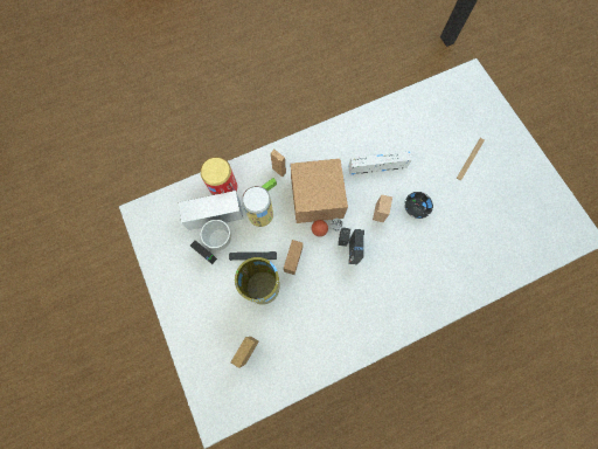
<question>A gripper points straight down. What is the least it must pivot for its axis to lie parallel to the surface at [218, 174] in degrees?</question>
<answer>approx. 89 degrees</answer>
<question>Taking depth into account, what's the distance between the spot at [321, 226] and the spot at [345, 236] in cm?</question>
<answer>approx. 6.3 centimetres</answer>
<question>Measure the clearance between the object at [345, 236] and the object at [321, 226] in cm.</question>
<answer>approx. 3.1 centimetres</answer>
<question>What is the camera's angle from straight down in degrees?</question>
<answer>approx. 16 degrees</answer>
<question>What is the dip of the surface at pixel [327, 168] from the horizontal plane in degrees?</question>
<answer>approx. 0 degrees</answer>
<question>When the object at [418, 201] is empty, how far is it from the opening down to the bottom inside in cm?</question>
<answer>approx. 1.8 centimetres</answer>
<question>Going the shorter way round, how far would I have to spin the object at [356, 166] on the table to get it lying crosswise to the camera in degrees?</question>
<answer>approx. 7 degrees</answer>
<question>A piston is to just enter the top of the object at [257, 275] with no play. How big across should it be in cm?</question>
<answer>approx. 8.3 centimetres</answer>
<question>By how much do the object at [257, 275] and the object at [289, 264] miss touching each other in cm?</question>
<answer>approx. 2.0 centimetres</answer>
